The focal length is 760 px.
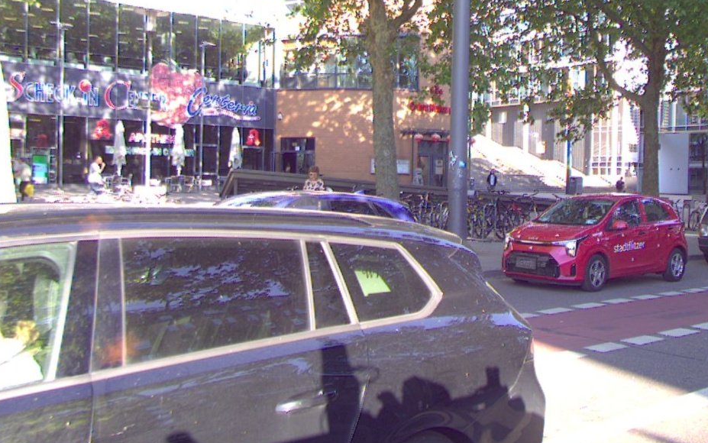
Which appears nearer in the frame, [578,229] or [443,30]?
[578,229]

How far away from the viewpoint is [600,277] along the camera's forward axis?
1150cm

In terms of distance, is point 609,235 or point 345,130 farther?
point 345,130

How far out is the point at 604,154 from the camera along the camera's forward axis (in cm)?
7491

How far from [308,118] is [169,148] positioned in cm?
835

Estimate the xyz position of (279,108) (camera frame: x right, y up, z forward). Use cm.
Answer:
(-452, 671, 4647)

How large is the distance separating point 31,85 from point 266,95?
13284 mm

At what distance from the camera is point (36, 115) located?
42.8 metres

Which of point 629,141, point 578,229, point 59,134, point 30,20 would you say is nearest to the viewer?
point 578,229

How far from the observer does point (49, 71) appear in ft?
128

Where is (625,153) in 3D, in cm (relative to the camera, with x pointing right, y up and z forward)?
(2547, 609, 7003)

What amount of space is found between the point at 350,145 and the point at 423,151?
4.40 metres

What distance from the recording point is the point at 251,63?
47813mm

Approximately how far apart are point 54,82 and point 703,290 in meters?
35.5

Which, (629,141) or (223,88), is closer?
(223,88)

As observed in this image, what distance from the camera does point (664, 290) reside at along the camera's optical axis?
11.2 meters

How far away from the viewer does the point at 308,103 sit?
45494mm

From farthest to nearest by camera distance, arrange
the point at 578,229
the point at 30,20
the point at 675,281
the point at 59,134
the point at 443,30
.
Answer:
the point at 30,20 → the point at 59,134 → the point at 443,30 → the point at 675,281 → the point at 578,229

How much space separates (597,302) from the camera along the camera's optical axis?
10.1 metres

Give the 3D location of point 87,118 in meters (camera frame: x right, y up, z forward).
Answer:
(-13.97, 5.26, 40.23)

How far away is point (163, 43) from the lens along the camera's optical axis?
4452cm

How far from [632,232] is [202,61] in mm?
43014

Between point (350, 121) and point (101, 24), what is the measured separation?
1685 cm
